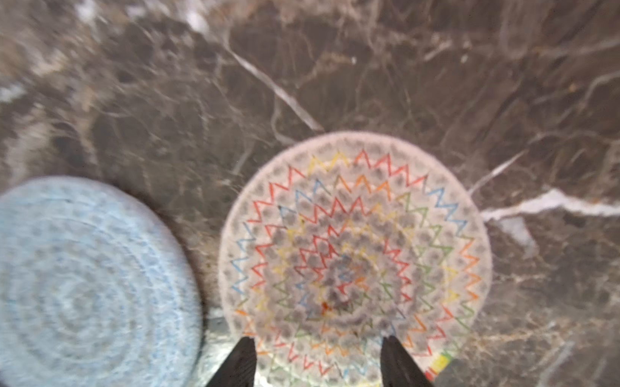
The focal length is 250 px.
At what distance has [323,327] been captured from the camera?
0.101m

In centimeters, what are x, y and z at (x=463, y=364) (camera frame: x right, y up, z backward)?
(6.6, -6.9, -10.5)

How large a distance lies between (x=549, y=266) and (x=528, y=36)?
8.3 centimetres

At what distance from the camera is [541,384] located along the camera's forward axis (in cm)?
10.4

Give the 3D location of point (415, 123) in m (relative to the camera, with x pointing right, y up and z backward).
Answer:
(0.041, 0.025, -0.098)

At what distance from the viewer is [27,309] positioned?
4.38 inches

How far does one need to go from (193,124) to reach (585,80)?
148 mm

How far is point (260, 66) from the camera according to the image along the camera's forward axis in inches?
3.96

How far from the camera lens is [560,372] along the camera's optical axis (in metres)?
0.103

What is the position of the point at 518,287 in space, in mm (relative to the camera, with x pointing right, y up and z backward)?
(85, -36, -101)

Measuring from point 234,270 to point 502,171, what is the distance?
111 millimetres

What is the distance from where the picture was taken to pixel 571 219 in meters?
0.097

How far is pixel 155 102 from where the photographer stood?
0.105 metres

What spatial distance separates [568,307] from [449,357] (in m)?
0.053

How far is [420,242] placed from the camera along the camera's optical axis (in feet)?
0.313

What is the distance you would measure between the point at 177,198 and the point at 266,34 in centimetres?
7.0

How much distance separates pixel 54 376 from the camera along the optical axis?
114 mm

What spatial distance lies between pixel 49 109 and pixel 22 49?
23 mm
